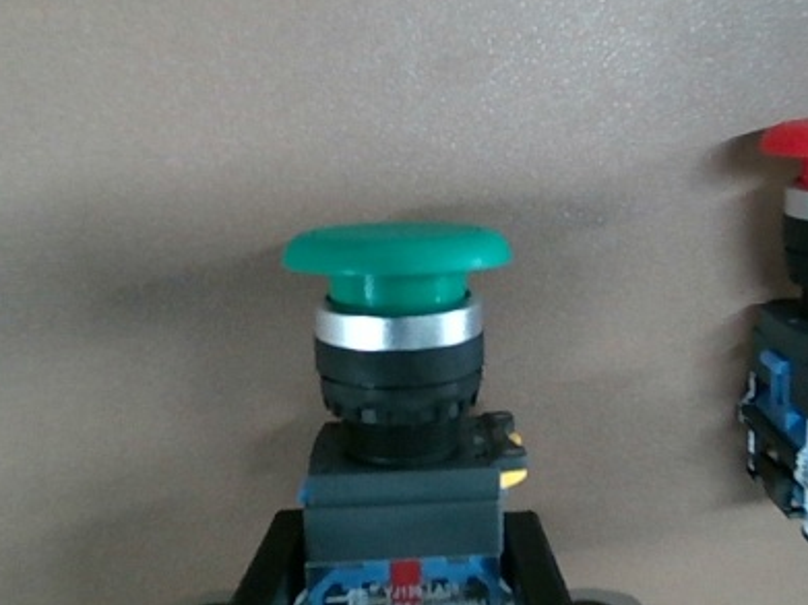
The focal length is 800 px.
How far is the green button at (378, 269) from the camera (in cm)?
13.5
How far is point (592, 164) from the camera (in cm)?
16.0
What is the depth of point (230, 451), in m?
0.17
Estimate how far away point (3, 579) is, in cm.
16.6
